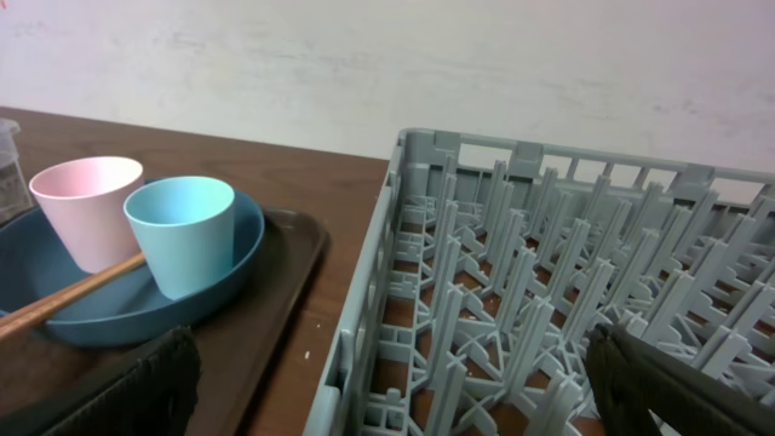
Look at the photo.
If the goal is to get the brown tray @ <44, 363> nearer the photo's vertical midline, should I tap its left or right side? left
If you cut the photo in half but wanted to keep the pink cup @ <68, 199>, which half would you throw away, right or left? right
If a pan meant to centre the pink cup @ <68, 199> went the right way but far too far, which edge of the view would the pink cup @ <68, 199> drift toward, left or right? right
